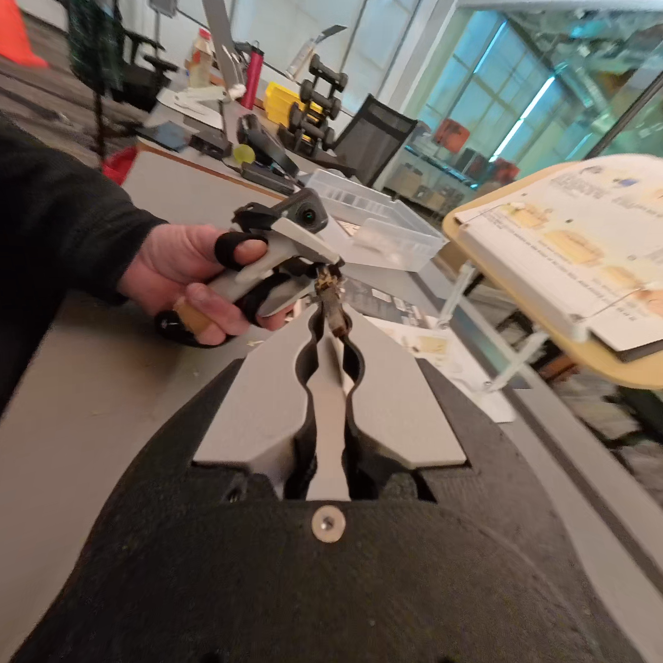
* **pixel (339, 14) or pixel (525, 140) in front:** pixel (339, 14)
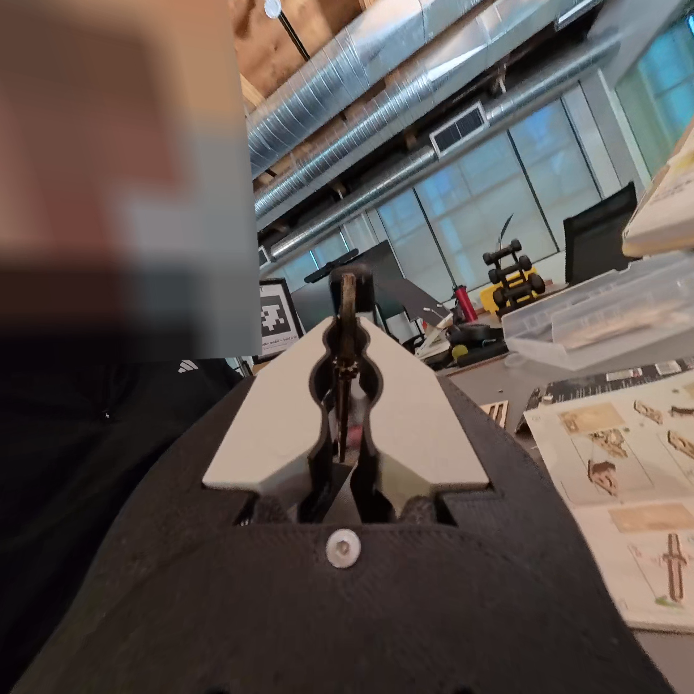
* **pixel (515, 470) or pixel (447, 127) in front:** pixel (515, 470)
